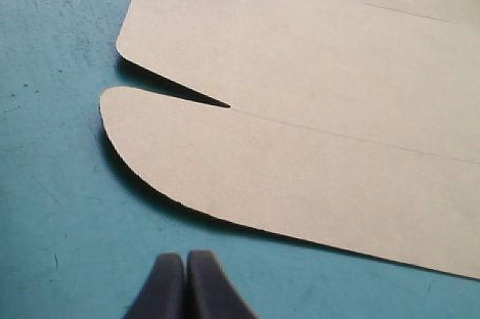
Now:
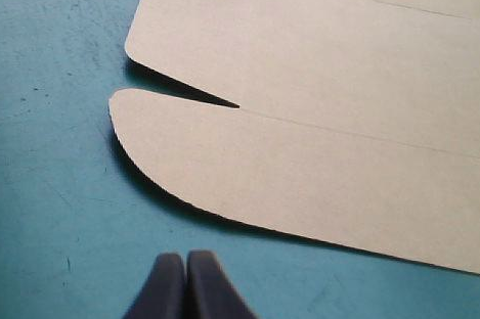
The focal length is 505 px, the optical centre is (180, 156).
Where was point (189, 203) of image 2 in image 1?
[180, 203]
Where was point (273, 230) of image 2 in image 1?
[262, 230]
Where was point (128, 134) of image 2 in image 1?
[118, 132]
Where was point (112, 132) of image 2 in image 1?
[102, 130]
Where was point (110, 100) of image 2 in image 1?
[100, 98]
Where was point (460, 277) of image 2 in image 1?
[444, 278]
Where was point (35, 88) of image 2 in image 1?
[25, 84]
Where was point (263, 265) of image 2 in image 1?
[250, 264]
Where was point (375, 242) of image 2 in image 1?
[361, 243]
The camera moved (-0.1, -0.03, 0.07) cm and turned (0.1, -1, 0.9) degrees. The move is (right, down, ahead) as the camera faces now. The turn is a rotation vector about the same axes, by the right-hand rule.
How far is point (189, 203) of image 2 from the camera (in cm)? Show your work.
Match in image 1: (180, 203)
Lens distortion: small
With the camera's turn undone = (180, 203) rotated by (-0.1, 1, -0.9) degrees = (190, 204)
Shift in x = 190 - 189 = 1 px, too small to triangulate
Estimated depth ≈ 32.7 cm
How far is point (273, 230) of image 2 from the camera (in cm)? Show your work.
Match in image 1: (262, 230)
Lens distortion: small
With the camera's turn undone = (262, 230) rotated by (-0.1, 1, -0.9) degrees = (272, 230)
Shift in x = 272 - 273 = -1 px, too small to triangulate
Estimated depth ≈ 32.0 cm
